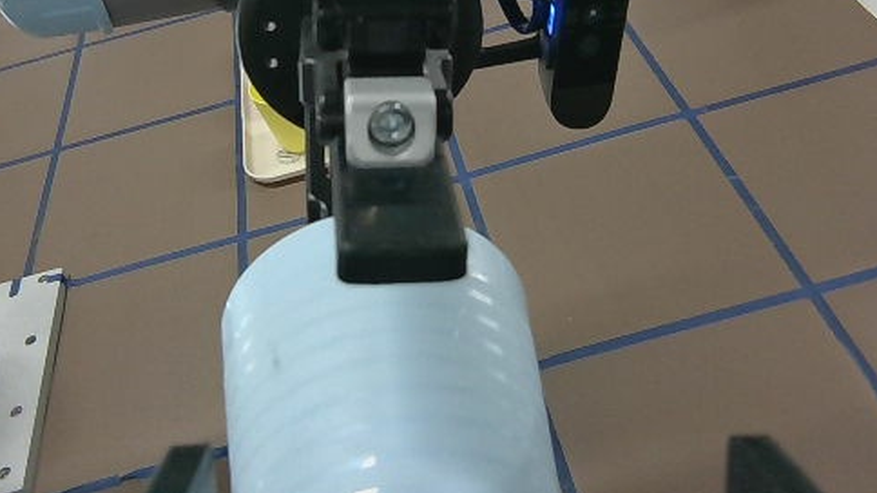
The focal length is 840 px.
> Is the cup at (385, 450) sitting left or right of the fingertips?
left
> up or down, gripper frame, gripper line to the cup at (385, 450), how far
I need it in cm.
0.3 centimetres up
